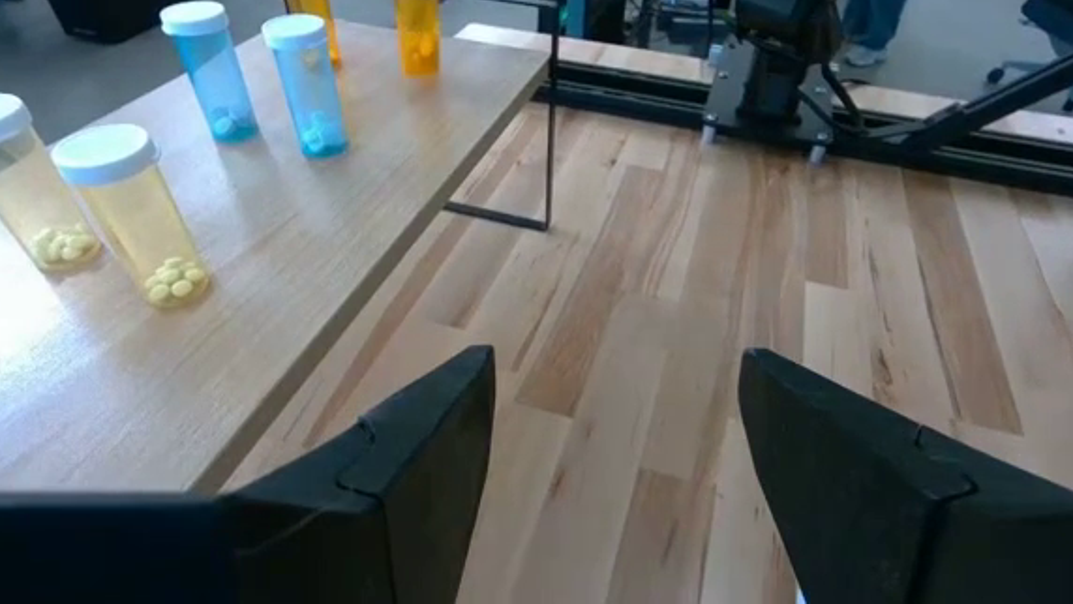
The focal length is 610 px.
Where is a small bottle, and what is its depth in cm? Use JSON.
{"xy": [105, 160], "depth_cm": 18.4}
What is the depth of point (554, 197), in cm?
53.0
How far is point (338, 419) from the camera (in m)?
0.355
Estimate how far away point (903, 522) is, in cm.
6.3
